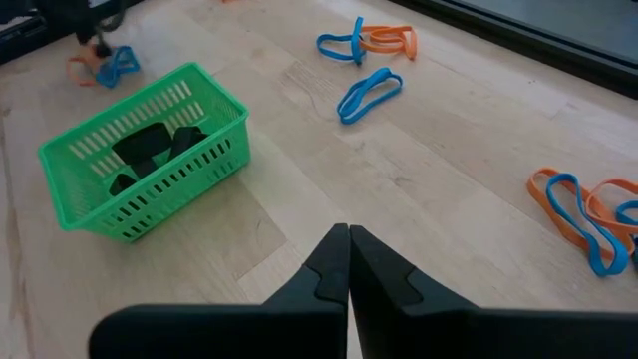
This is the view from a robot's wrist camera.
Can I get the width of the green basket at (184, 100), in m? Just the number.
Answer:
0.151
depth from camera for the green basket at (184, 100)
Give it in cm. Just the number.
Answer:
31.8
